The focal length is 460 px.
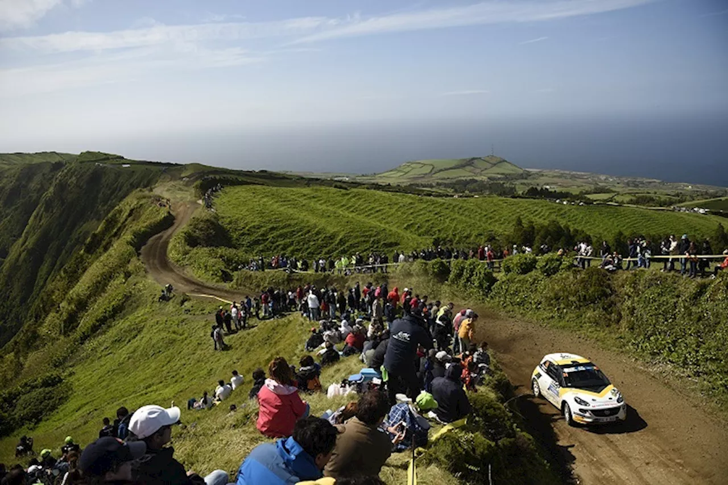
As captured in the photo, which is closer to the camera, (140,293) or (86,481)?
(86,481)

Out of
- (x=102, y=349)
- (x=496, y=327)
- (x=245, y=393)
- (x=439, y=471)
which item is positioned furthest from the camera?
(x=102, y=349)

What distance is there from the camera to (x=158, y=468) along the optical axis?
5.88 metres

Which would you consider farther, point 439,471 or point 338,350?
point 338,350

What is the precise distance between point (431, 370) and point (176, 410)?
6962 millimetres

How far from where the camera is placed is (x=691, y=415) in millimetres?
15383

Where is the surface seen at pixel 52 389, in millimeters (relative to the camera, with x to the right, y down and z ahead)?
(-19823, 9341, 29375)

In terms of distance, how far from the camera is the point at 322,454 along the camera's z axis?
19.0ft

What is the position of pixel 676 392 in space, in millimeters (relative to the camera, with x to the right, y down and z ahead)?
(11355, 5435, 16766)

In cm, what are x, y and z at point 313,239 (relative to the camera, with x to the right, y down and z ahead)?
(-550, -37, 5044)

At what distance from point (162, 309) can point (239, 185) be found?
132 ft

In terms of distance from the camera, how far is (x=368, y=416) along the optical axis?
277 inches

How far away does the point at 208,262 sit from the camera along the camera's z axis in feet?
133

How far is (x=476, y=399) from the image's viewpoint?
13.3 metres

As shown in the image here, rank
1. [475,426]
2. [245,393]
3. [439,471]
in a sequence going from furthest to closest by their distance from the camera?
[245,393], [475,426], [439,471]

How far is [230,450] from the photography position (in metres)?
10.6

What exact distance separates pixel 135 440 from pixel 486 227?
51.8m

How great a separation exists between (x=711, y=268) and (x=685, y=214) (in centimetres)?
4144

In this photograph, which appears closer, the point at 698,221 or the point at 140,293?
the point at 140,293

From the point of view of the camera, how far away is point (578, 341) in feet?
70.3

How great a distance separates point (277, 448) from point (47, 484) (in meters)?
10.2

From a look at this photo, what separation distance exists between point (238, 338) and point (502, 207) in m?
44.2

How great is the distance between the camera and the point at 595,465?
13125 mm
